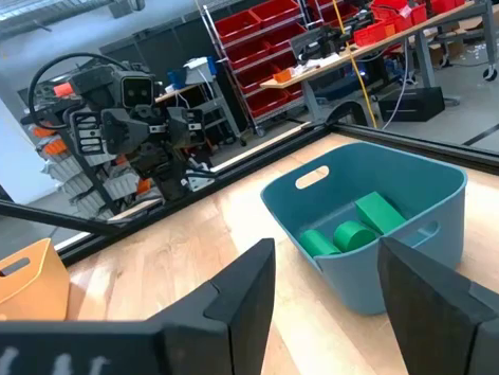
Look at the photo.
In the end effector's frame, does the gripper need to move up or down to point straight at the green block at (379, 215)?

down

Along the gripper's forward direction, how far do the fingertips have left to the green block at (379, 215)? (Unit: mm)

~245 millimetres

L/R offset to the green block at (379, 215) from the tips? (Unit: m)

0.08 metres to the right

